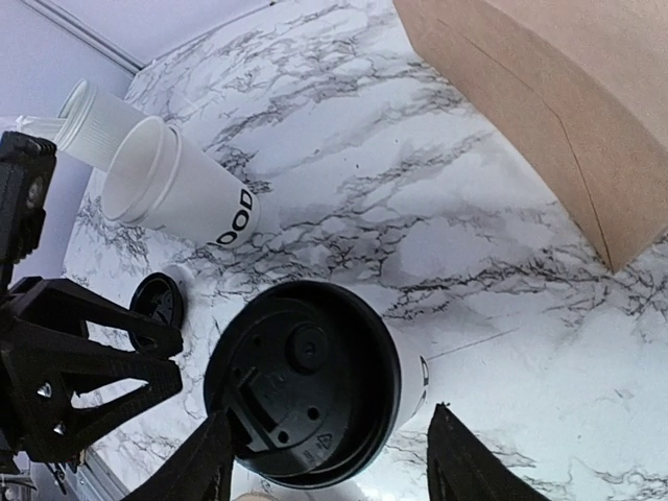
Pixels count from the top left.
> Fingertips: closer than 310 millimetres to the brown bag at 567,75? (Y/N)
Y
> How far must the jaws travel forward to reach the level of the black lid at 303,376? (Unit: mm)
31
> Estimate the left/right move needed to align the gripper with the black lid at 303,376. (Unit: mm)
9 to the left
